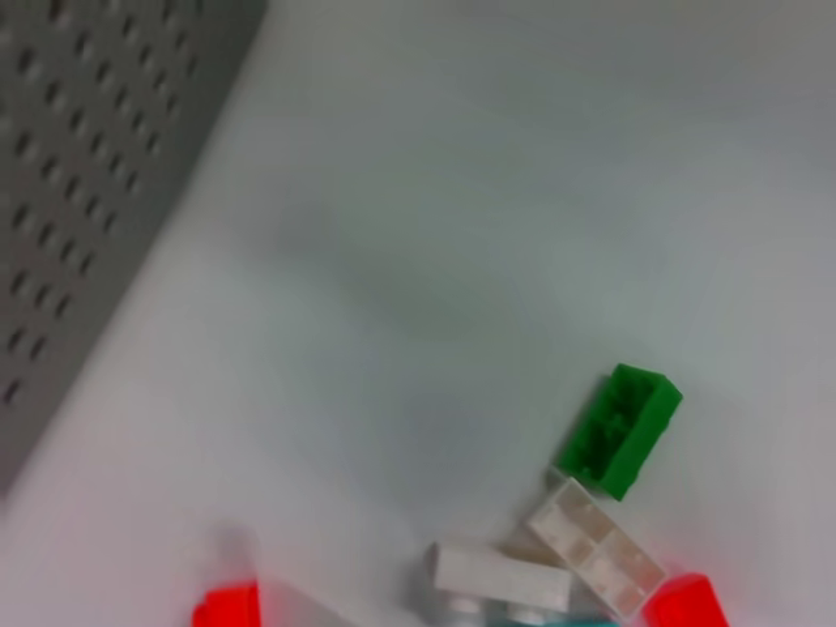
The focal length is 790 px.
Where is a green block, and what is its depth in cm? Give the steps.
Pixel: (621, 429)
Edges: (584, 485), (651, 373)
Size in pixels = sqrt((651 - 584)^2 + (485 - 373)^2) = 131 px
Actual size ≈ 3.2 cm
Distance = focal length * actual size / size in pixels = 790 * 3.2 / 131 = 19.3 cm
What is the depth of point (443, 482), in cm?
20.1
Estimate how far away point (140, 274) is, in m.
0.207
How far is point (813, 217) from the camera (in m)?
0.216
